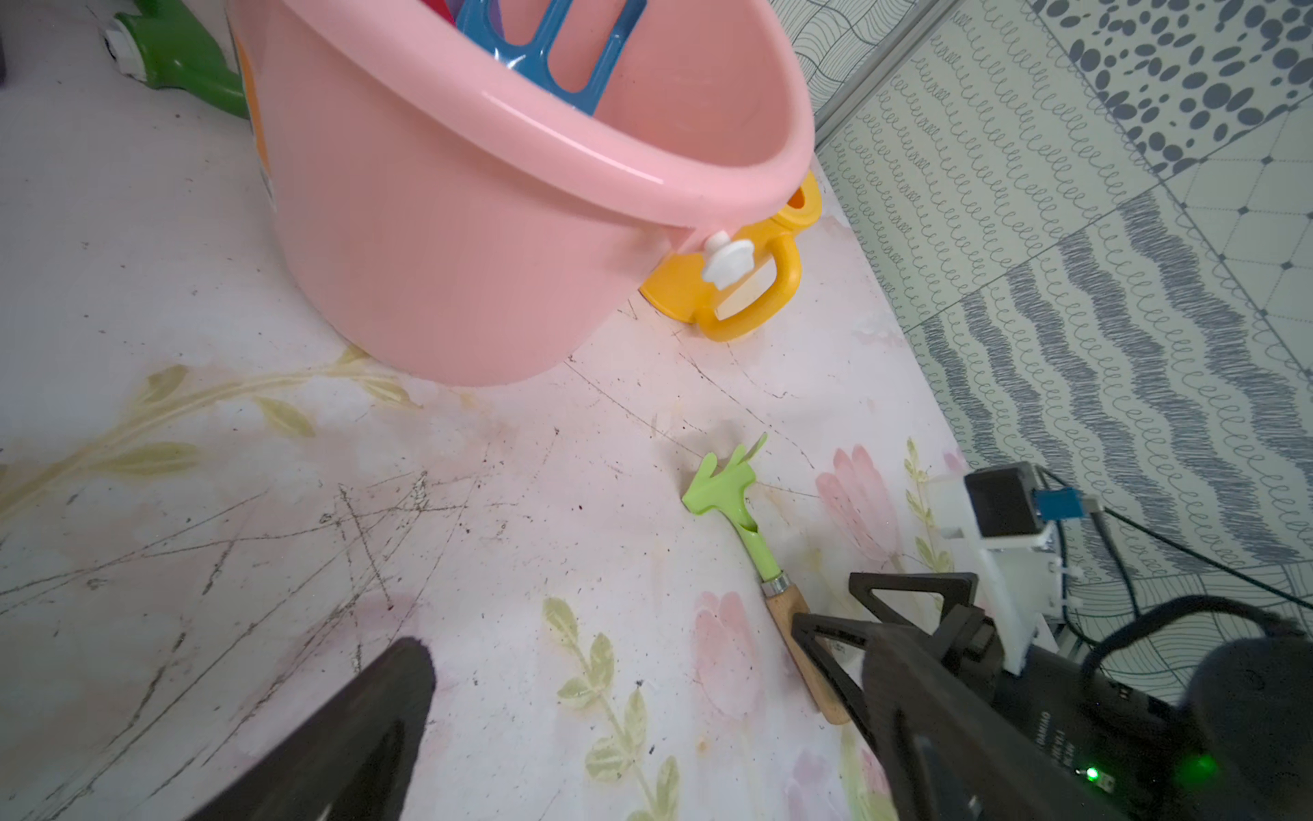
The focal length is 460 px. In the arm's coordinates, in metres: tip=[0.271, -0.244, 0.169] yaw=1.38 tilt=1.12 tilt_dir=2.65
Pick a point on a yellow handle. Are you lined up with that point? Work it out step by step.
Yellow handle: pixel (718, 329)
Spot straight below the gripper: (474, 687)
Offset right in the picture ≈ 0.129 m
Offset up in the picture ≈ 0.222 m
Picture right, in the arm's axes = (cos(yaw), sin(yaw)) = (cos(1.38), sin(1.38)) = (0.190, 0.982)
Picture up, in the arm's axes = (-sin(yaw), cos(yaw)) = (-0.982, 0.190)
Move = offset right × picture right + offset up × picture up = 0.129 × (0.190, 0.982) + 0.222 × (-0.982, 0.190) = (-0.193, 0.169) m
Goal = tip + move = (0.271, -0.244) + (-0.193, 0.169) = (0.078, -0.075) m
Distance to move = √((-0.193)² + 0.169²) = 0.257 m
Lined up (within 0.02 m)? 0.257 ≥ 0.02, so no
